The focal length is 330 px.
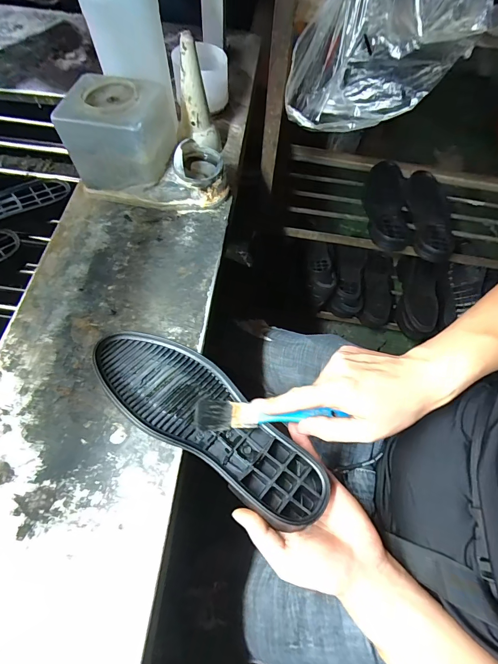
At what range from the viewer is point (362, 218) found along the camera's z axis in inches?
31.96

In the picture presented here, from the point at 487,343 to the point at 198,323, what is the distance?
305 mm

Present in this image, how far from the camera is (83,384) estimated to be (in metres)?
0.361

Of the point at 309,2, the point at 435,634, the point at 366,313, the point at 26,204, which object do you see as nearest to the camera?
the point at 435,634

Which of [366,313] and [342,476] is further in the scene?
[366,313]

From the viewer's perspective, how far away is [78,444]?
335 mm

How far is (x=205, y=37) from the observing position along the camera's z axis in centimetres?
65.2

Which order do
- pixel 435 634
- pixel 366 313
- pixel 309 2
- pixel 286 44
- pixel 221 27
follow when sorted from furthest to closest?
pixel 366 313 → pixel 221 27 → pixel 286 44 → pixel 309 2 → pixel 435 634

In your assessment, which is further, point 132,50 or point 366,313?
point 366,313

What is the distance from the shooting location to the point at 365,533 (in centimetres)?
31.8

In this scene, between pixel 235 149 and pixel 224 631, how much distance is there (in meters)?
0.748

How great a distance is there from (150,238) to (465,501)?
0.466 m

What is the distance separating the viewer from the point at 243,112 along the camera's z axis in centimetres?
58.7

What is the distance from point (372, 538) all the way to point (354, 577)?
4.0cm

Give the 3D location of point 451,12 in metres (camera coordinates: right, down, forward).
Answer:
(0.225, -0.356, 0.365)

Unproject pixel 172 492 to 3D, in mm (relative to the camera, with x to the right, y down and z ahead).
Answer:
(-74, 157, 321)

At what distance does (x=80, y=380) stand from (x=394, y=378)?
0.328 m

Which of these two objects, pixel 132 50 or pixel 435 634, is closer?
pixel 435 634

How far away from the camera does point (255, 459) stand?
0.338 m

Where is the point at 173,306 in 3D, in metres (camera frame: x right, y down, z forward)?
(-0.095, -0.032, 0.409)

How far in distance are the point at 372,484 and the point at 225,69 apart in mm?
668

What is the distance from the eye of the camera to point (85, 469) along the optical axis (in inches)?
12.82

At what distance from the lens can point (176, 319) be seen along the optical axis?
40.1cm
